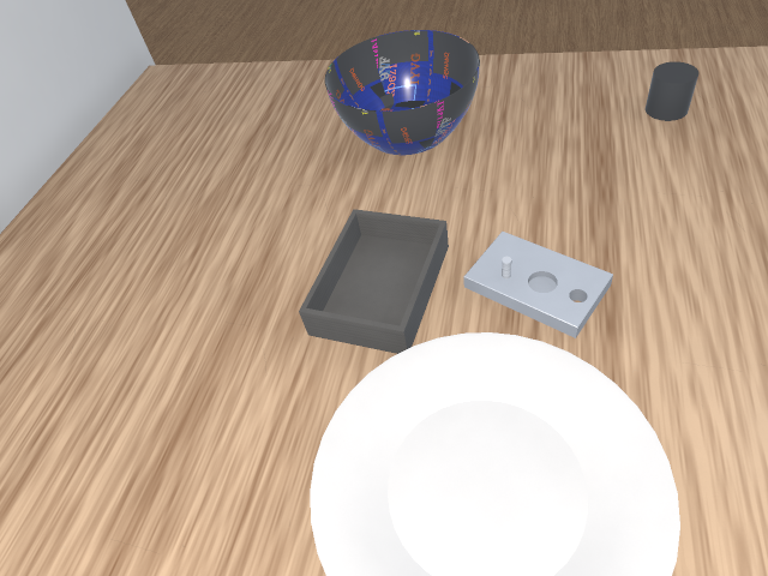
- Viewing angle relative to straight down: 42 deg
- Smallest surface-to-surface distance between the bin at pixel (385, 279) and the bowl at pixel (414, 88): 8.5 centimeters
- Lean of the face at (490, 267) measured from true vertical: 90 deg
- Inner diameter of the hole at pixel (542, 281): 2.1 centimeters
